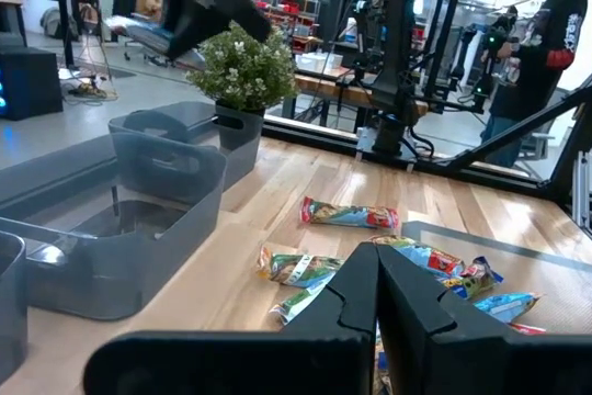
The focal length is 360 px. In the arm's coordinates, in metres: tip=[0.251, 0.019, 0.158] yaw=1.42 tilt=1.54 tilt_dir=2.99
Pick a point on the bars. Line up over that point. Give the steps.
Bars: at (348, 214)
Where the gripper would land: below the image
Gap right in the image ~ 0.013 m
Gap up in the image ~ 0.348 m
Image right, in the arm's axes = (cos(yaw), sin(yaw)) = (cos(1.42), sin(1.42)) = (0.150, 0.989)
Image up, in the arm's axes = (-sin(yaw), cos(yaw)) = (-0.989, 0.150)
Move = gap right * image right + gap up * image up = 0.013 * (0.150, 0.989) + 0.348 * (-0.989, 0.150) = (-0.342, 0.065) m
New position = tip + move = (0.251, 0.019) + (-0.342, 0.065) = (-0.091, 0.084) m
Length of the move = sqrt((-0.342)**2 + 0.065**2) = 0.348 m
Lined up to begin with (within 0.02 m)? 0.348 >= 0.02, so no
